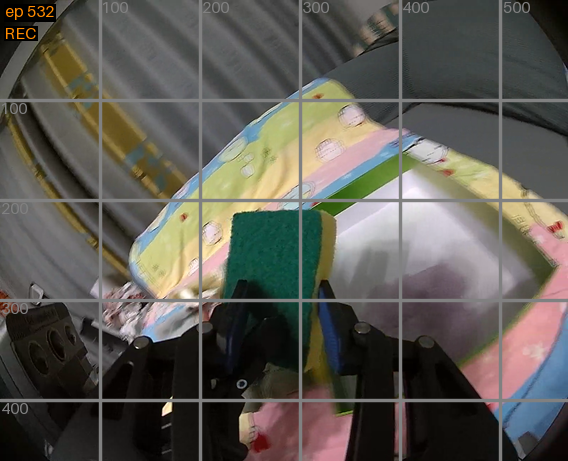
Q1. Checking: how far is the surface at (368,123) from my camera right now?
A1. ~21.3 inches.

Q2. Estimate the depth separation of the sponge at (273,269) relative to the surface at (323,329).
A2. ~1.0 inches.

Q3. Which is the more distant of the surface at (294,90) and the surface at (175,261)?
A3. The surface at (294,90).

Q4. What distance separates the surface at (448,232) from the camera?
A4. ~8.6 inches.

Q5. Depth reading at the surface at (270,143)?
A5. ~23.4 inches.

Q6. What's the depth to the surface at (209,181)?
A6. ~25.3 inches.

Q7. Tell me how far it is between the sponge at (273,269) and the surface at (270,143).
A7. ~22.0 inches.

